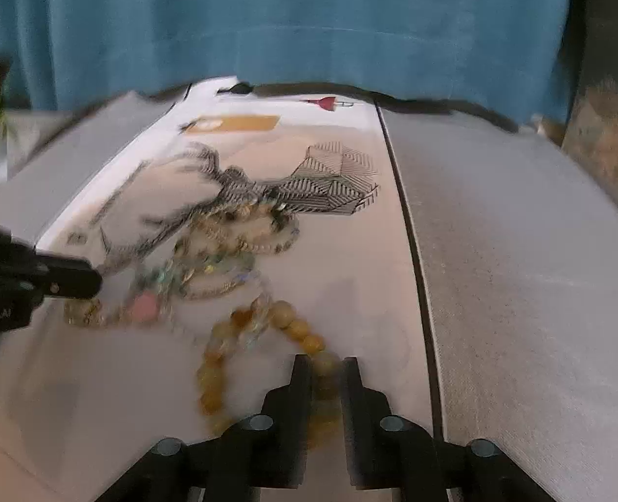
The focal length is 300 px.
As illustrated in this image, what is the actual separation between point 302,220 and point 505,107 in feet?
1.385

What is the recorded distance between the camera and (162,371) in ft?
0.402

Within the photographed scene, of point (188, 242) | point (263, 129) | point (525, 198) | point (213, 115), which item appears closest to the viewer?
point (188, 242)

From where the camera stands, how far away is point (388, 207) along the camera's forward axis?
0.215 m

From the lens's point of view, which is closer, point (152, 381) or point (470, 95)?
point (152, 381)

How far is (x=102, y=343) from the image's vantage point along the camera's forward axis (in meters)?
0.130

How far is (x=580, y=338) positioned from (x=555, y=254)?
82 mm

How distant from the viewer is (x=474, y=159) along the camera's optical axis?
0.294m

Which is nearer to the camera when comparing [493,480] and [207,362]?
[493,480]

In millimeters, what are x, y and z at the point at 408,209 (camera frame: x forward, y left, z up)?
(214, -73, 32)

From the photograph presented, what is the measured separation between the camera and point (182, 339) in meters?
0.136

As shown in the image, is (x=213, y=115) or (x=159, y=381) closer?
(x=159, y=381)

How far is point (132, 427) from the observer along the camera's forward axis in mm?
101

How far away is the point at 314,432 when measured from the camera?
0.106 meters

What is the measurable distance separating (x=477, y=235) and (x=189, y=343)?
201 mm

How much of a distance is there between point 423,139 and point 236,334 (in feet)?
0.988

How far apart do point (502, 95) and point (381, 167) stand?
315 millimetres

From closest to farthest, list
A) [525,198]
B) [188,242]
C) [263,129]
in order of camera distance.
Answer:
[188,242] < [525,198] < [263,129]

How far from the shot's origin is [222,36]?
0.400 metres

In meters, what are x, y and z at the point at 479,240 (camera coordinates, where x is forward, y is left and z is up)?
(0.193, -0.122, 0.010)

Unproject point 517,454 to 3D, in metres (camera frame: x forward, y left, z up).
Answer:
(0.089, -0.095, -0.091)

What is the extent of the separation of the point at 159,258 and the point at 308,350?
0.112 m

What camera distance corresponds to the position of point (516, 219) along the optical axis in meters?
0.217
